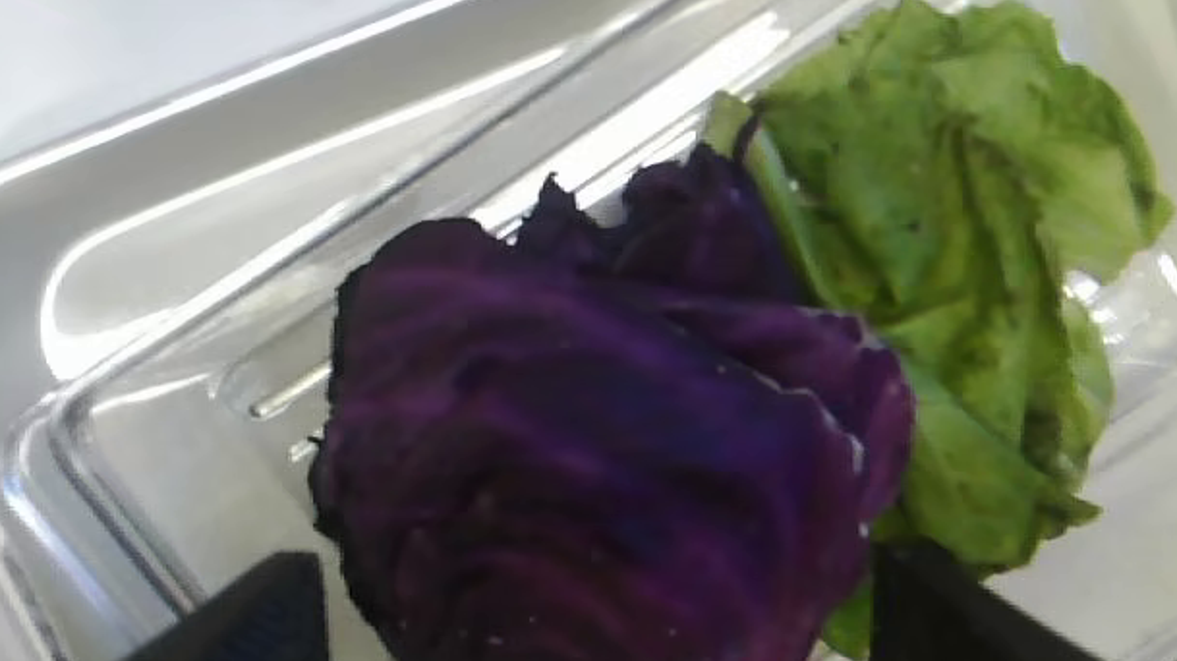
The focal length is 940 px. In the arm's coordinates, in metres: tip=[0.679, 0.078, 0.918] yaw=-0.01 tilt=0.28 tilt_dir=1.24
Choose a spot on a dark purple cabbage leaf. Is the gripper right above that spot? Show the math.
Dark purple cabbage leaf: pixel (602, 484)
Going straight down, the gripper lands at: (580, 549)
Error right in the picture ≈ 0.003 m
Error up in the picture ≈ 0.010 m
Picture right, in the arm's axes = (cos(yaw), sin(yaw)) = (cos(-0.01), sin(-0.01)) = (1.000, -0.010)
Picture up, in the arm's axes = (-sin(yaw), cos(yaw)) = (0.010, 1.000)
Move = error right * picture right + error up * picture up = 0.003 * (1.000, -0.010) + 0.010 * (0.010, 1.000) = (0.003, 0.010) m
Target = tip + move = (0.679, 0.078) + (0.003, 0.010) = (0.682, 0.088) m
Length of the move = sqrt(0.003^2 + 0.010^2) = 0.010 m
Lined up (within 0.02 m)? 0.010 < 0.02, so yes
